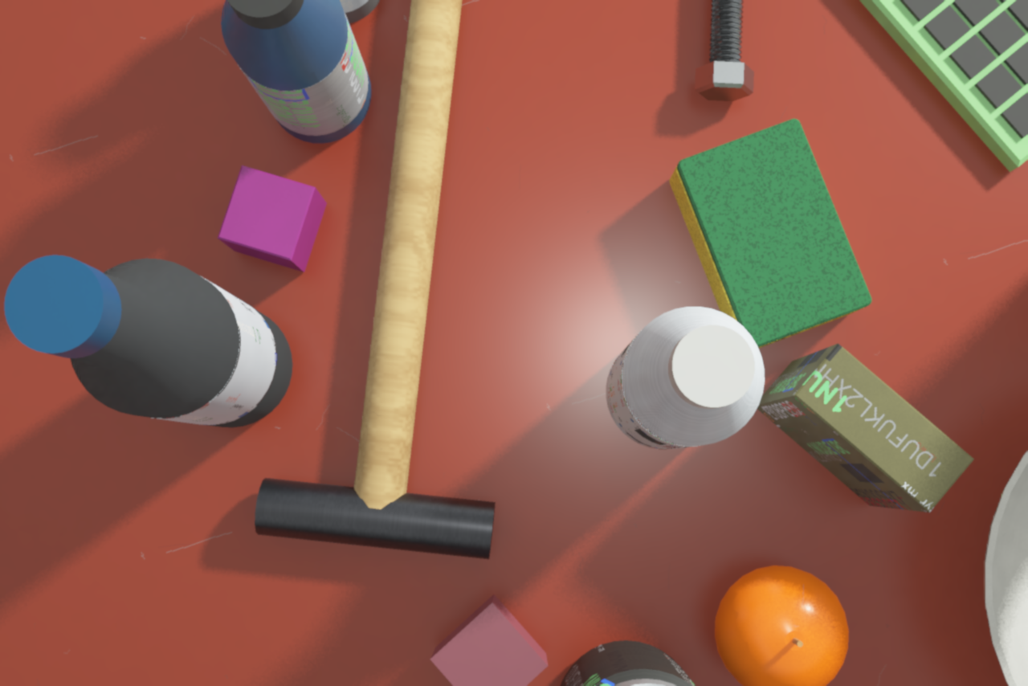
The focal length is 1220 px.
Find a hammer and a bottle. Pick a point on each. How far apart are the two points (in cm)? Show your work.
Hammer: pixel (396, 341), depth ≈ 57.4 cm
Bottle: pixel (686, 380), depth ≈ 44.2 cm
Offset across the image ≈ 11.9 cm
Depth offset = 57.4 - 44.2 = 13.2 cm
Straight-line distance = sqrt(offset across the image^2 + depth offset^2) = sqrt(11.9^2 + 13.2^2) = 17.8 cm
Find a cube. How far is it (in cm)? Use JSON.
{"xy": [490, 650], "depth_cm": 54.8}
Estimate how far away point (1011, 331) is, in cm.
60.0
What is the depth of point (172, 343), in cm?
43.1
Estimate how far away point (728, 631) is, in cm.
54.5
